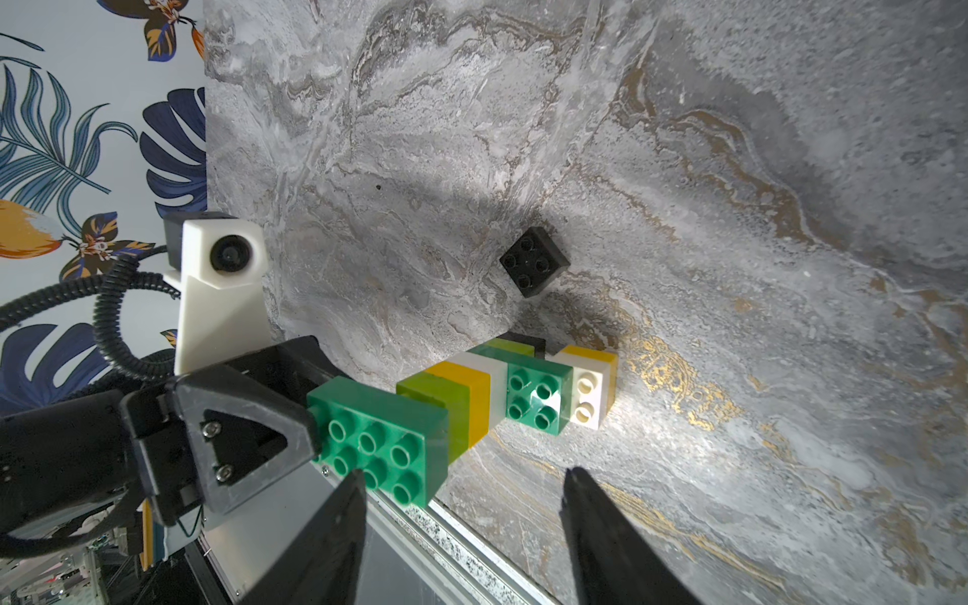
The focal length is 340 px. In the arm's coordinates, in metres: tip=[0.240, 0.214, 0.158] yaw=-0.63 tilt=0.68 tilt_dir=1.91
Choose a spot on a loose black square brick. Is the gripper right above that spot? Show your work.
Loose black square brick: pixel (535, 260)
Spot straight below the gripper: (584, 374)
Offset right in the picture ≈ -0.037 m
Offset up in the picture ≈ 0.058 m
Picture right, in the arm's axes = (cos(yaw), sin(yaw)) = (cos(-0.63), sin(-0.63)) = (0.808, -0.589)
Picture up, in the arm's axes = (-sin(yaw), cos(yaw)) = (0.589, 0.808)
Move = offset right × picture right + offset up × picture up = -0.037 × (0.808, -0.589) + 0.058 × (0.589, 0.808) = (0.004, 0.069) m
Goal = tip + move = (0.240, 0.214) + (0.004, 0.069) = (0.244, 0.283) m
Length of the move = √(0.004² + 0.069²) = 0.069 m
Lined up (within 0.02 m)? 0.069 ≥ 0.02, so no
